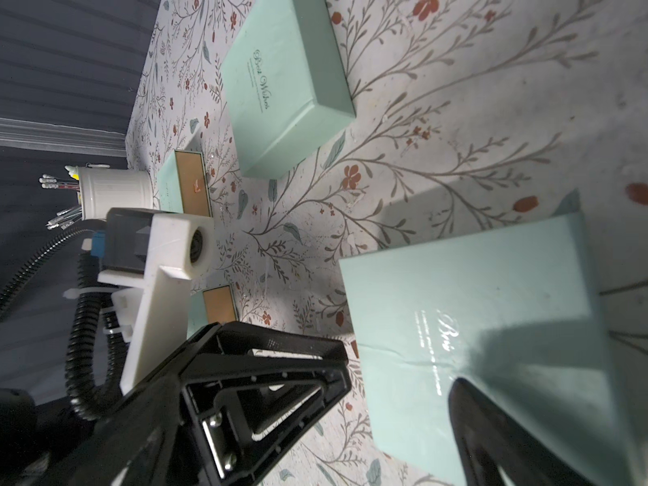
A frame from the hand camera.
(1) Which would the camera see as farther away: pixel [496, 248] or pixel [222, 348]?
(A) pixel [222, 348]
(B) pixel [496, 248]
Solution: A
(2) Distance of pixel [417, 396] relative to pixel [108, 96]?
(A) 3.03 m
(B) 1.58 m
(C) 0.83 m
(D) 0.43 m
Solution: C
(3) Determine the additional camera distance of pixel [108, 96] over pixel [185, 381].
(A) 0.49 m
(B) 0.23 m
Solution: A
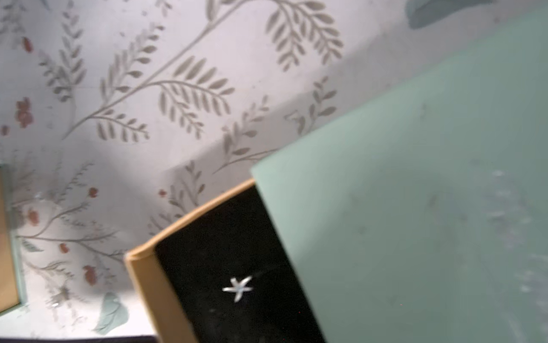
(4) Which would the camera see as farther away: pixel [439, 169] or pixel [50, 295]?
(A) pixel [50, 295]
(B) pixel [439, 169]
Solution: A
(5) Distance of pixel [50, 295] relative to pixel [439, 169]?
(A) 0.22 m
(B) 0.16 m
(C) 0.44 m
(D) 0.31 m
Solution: A
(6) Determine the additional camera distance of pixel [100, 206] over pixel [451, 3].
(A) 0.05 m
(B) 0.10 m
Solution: A
